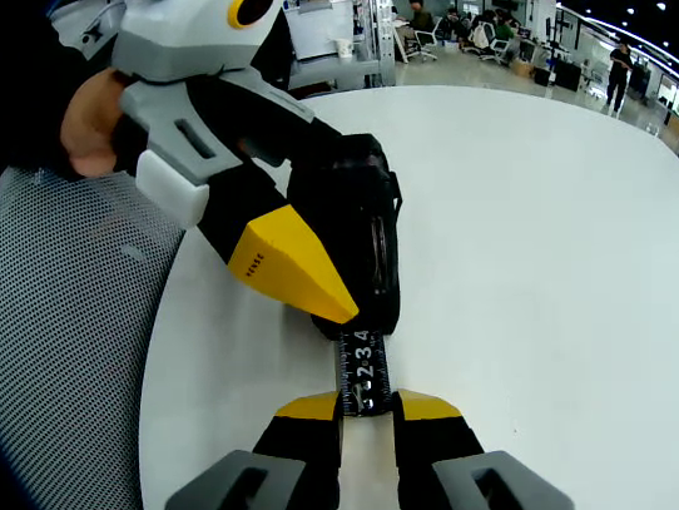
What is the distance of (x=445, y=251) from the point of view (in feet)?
0.546

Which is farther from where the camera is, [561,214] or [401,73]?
[401,73]

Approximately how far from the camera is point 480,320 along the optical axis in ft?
0.436

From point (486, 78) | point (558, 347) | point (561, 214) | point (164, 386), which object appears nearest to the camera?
point (558, 347)

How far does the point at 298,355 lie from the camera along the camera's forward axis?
14.1cm

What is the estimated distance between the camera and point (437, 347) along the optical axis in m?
0.129

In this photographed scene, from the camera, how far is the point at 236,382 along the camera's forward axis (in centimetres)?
13.5

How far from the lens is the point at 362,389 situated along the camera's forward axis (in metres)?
0.106

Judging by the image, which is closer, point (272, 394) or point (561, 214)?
point (272, 394)

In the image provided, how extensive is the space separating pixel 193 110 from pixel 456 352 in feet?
0.576

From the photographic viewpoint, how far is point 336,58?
83.2 centimetres

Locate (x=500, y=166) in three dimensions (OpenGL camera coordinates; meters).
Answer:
(0.156, 0.090, -0.217)

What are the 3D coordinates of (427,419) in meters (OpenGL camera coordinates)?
(0.030, -0.057, -0.075)

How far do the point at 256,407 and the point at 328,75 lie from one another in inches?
36.44

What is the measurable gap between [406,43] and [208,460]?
4845 millimetres

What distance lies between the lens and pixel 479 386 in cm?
11.1

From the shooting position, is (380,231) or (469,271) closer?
(380,231)

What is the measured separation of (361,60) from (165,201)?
94.2cm

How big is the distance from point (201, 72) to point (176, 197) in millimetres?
81

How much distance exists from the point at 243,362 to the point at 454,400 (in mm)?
120

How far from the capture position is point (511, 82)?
96.39 inches

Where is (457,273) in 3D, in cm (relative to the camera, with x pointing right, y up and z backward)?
(7.4, -1.1, -15.4)

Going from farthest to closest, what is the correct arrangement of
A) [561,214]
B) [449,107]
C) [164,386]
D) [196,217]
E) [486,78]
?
[486,78]
[449,107]
[561,214]
[164,386]
[196,217]
